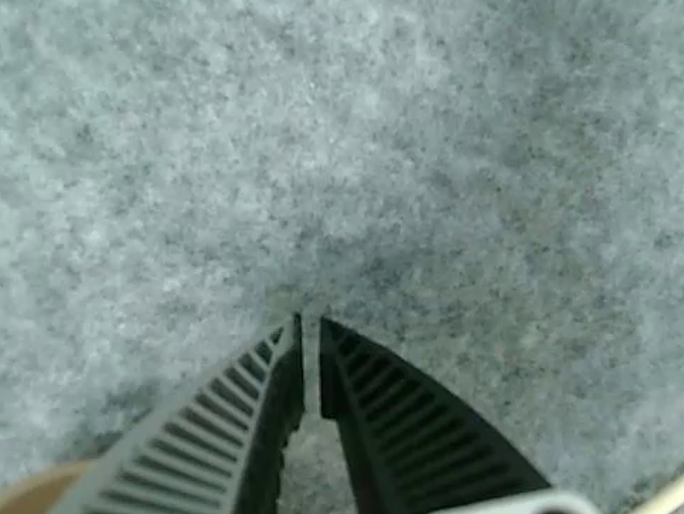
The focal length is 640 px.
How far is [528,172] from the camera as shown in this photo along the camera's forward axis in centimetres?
13.8

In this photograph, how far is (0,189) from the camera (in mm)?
122

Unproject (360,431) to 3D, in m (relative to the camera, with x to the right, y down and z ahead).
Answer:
(0.003, 0.025, 0.096)

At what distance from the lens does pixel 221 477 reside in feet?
0.286

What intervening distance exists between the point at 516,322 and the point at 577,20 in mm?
67

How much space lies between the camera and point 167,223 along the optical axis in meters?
0.128

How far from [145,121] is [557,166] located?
8.6 cm

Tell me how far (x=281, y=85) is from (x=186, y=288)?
0.148ft

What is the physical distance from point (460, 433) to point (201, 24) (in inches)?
3.30

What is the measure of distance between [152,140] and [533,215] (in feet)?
0.267

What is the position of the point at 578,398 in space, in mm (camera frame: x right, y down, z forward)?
(58, 34, 158)

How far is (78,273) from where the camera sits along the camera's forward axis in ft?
0.423

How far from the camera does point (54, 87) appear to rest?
117mm

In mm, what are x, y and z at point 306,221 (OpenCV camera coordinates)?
(-7, -7, 132)

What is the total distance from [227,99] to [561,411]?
0.107 meters

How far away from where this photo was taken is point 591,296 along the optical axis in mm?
150

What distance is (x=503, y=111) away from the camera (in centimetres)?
13.2

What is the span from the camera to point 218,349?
13.7 centimetres
